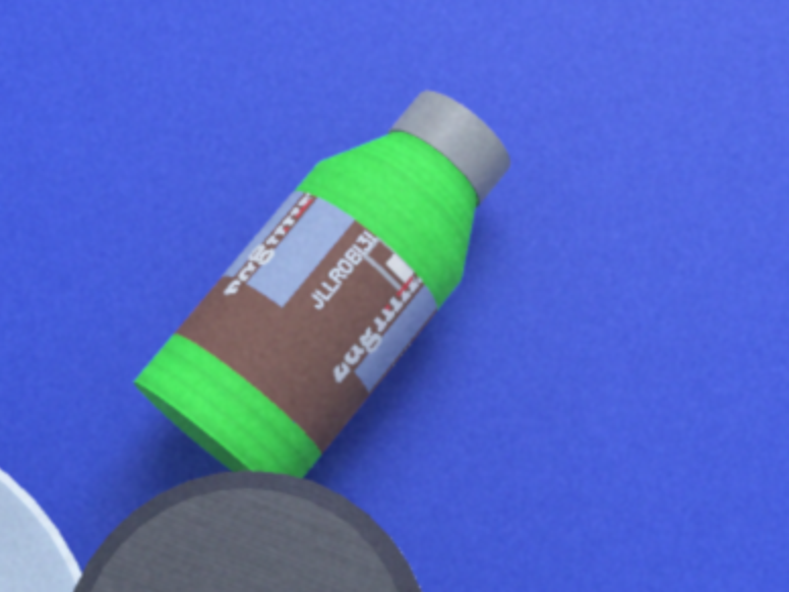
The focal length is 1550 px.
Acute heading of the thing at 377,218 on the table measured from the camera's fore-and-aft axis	42°
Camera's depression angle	73°
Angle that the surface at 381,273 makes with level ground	29°
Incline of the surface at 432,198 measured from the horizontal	37°
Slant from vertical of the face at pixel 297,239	65°
